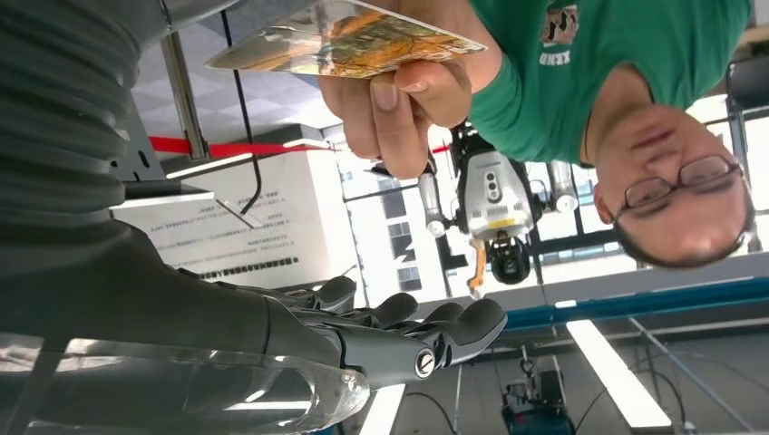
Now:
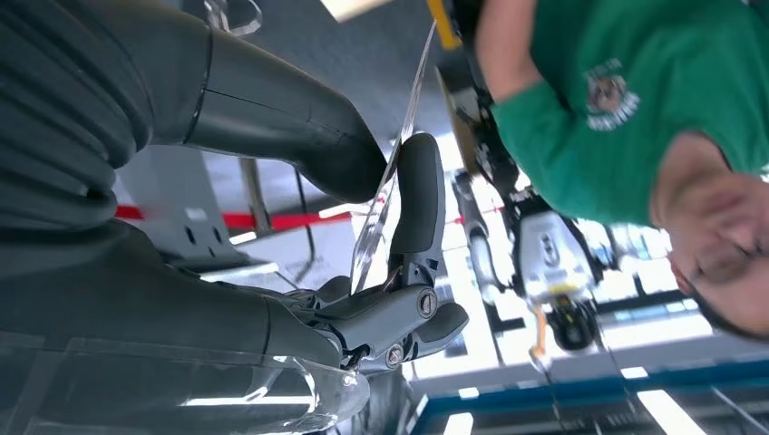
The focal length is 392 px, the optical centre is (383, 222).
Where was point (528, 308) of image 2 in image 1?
[469, 242]
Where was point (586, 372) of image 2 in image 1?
[518, 303]
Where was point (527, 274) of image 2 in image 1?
[470, 210]
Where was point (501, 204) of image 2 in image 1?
[451, 140]
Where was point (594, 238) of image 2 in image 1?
[536, 177]
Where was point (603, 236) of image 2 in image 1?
[544, 176]
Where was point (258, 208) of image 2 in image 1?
[194, 134]
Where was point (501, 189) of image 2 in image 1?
[451, 126]
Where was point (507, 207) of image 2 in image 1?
[455, 144]
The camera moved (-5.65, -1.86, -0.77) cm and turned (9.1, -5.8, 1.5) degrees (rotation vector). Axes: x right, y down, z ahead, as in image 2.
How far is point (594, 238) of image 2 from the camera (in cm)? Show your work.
Same point in image 1: (536, 177)
Lens distortion: small
With the camera's turn undone = (536, 177) rotated by (-9.1, 5.8, -1.5) degrees = (582, 234)
Disparity in x = 582 - 594 = -12 px
Pixels from centre = 582 - 383 = 199 px
Depth = (focal length * move right - pixels from centre * move ahead) / disparity = (392 * (-5.65) - 199 * (-0.77)) / (-12) = (-2214.8 - (-153.23)) / (-12) = -2061.57 / (-12) = 171.8 cm
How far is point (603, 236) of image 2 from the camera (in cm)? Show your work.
Same point in image 1: (544, 176)
Lens distortion: small
With the camera's turn undone = (544, 176) rotated by (-9.1, 5.8, -1.5) degrees = (591, 233)
Disparity in x = 591 - 603 = -12 px
Pixels from centre = 591 - 383 = 208 px
Depth = (focal length * move right - pixels from centre * move ahead) / disparity = (392 * (-5.65) - 208 * (-0.77)) / (-12) = (-2214.8 - (-160.16)) / (-12) = -2054.64 / (-12) = 171.2 cm
